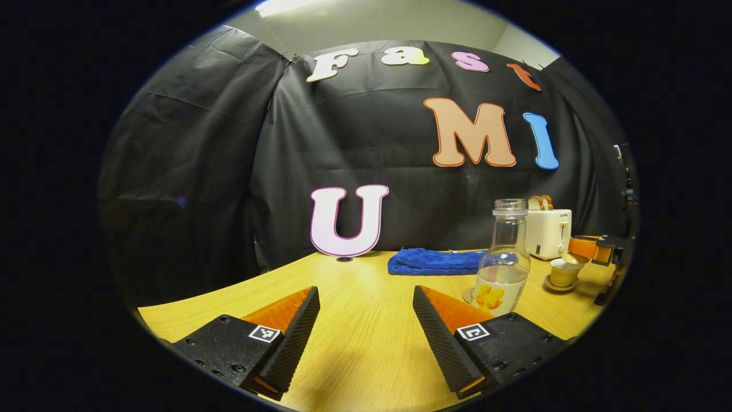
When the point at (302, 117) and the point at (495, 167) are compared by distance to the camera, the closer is the point at (495, 167).
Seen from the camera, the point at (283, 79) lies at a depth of 0.84 m.
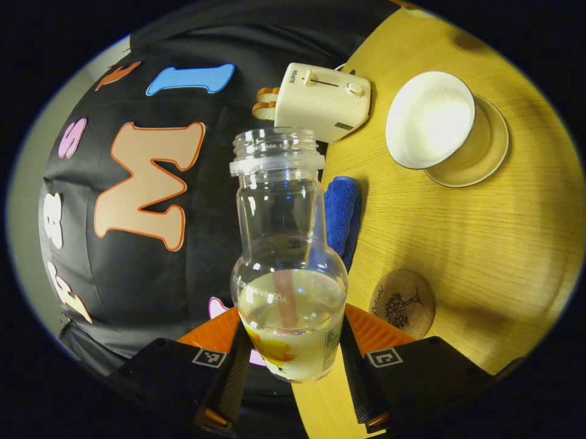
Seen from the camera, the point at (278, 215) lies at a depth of 0.08 m.
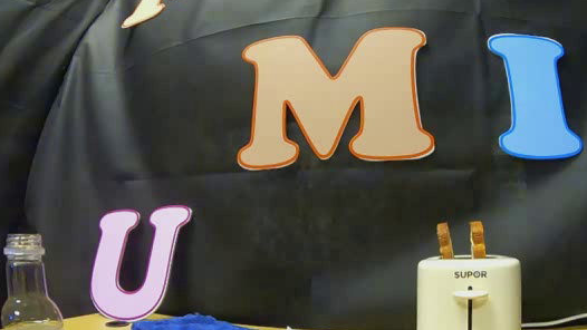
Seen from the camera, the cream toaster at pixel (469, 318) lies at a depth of 0.34 m.
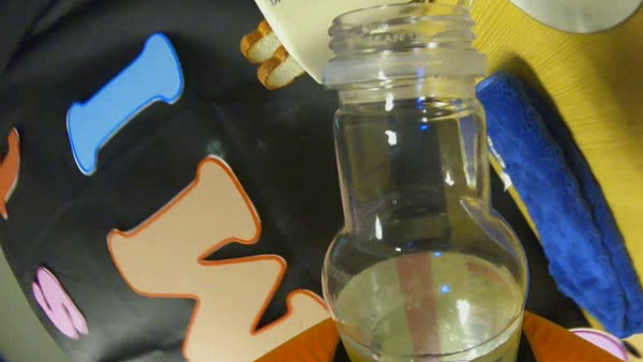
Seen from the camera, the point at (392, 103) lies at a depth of 0.07 m.
